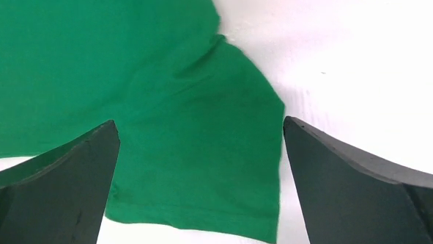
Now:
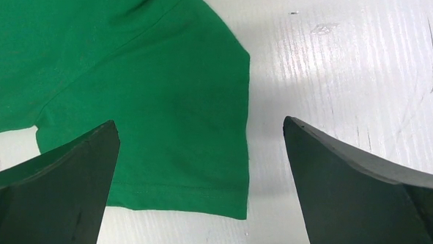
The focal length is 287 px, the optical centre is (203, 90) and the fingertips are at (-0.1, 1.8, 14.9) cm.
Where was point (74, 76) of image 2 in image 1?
[138, 113]
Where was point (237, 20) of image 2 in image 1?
[275, 76]
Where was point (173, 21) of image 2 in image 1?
[223, 74]
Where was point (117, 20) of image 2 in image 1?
[177, 71]
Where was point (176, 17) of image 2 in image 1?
[226, 71]
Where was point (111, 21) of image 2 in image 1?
[172, 72]
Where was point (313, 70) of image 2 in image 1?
[339, 119]
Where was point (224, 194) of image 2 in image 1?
[257, 221]
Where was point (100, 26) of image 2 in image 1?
[161, 74]
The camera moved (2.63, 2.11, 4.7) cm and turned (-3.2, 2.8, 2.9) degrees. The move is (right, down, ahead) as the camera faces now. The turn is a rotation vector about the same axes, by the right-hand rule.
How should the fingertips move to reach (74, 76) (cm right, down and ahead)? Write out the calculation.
Match in image 1: (138, 113)
Lens distortion: small
Corrected for the turn = (138, 113) rotated by (3.2, -2.8, -2.9) degrees = (124, 101)
Shift in x = 124 - 74 = 50 px
Pixels from centre = 124 - 203 = -79 px
Depth = (focal length * move right - pixels from centre * move ahead) / shift = (287 * 2.63 - (-79) * 4.7) / 50 = (754.81 - (-371.3)) / 50 = 1126.11 / 50 = 22.5 cm
Right of the camera ≈ -10.3 cm
Down from the camera ≈ -1.2 cm
Offset = (right, down, depth) - fingertips = (-10.3, -1.2, 22.5) - (-0.1, 1.8, 14.9) = (-10.2, -3.0, 7.6) cm
Is that point where the fingertips would close? no
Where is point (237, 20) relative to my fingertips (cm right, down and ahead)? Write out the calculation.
Match in image 1: (275, 76)
Lens distortion: small
Corrected for the turn = (275, 76) rotated by (3.2, -2.8, -2.9) degrees = (259, 57)
Shift in y = 57 - 20 = 37 px
Pixels from centre = 57 - 90 = -33 px
Depth = (focal length * move down - pixels from centre * move ahead) / shift = (287 * 2.11 - (-33) * 4.7) / 37 = (605.57 - (-155.1)) / 37 = 760.67 / 37 = 20.6 cm
Right of the camera = (x - centre x) * depth / focal length = (237 - 203) * 20.6 / 287 = 2.4 cm
Down from the camera = (y - centre y) * depth / focal length = (20 - 90) * 20.6 / 287 = -5.0 cm
Offset = (right, down, depth) - fingertips = (2.4, -5.0, 20.6) - (-0.1, 1.8, 14.9) = (2.5, -6.8, 5.7) cm
Is that point where the fingertips would close? no
